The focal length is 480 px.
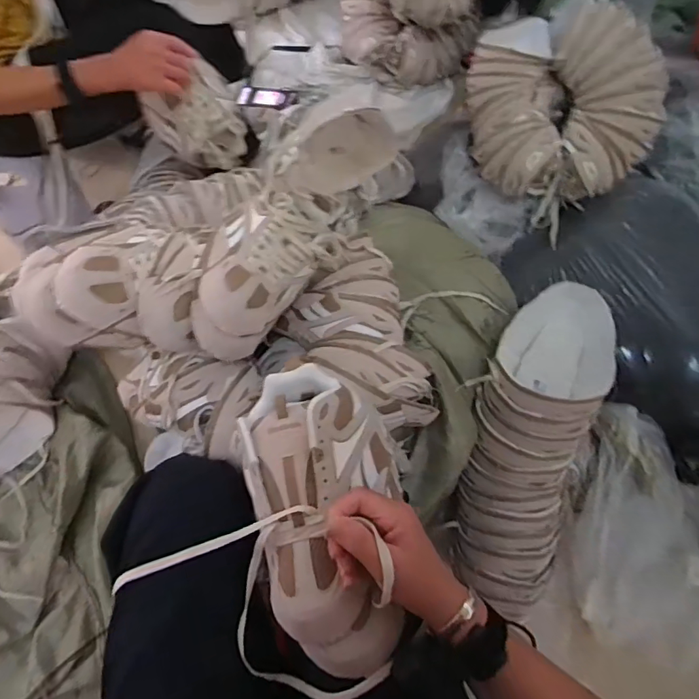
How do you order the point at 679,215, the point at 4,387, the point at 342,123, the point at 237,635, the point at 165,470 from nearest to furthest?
the point at 237,635
the point at 165,470
the point at 342,123
the point at 4,387
the point at 679,215

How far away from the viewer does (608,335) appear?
728 millimetres

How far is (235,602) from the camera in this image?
1.469ft

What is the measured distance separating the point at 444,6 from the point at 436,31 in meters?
0.089

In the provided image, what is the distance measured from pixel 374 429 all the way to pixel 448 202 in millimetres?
708

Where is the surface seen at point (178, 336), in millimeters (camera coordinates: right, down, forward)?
(-216, -16, 605)

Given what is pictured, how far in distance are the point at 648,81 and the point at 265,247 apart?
0.807 metres

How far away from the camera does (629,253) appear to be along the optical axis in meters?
0.923

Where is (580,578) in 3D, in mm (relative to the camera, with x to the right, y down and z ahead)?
(386, 383, 803)

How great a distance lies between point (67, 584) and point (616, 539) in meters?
0.912

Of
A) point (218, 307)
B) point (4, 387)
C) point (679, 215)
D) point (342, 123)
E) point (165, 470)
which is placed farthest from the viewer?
point (679, 215)

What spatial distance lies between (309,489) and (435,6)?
3.871 ft

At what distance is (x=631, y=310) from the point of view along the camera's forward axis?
3.015 feet

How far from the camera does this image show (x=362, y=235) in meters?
0.804

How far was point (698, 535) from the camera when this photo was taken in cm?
85.2

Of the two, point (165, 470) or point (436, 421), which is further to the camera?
point (436, 421)

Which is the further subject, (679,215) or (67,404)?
(679,215)

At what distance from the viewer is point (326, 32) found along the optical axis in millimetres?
1357

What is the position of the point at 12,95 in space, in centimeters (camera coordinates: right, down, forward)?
(-49.8, -37.6, 70.9)

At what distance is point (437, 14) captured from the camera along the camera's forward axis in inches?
44.89

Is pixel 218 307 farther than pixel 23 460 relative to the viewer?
No

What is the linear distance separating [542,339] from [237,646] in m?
0.594

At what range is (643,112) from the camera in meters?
0.931
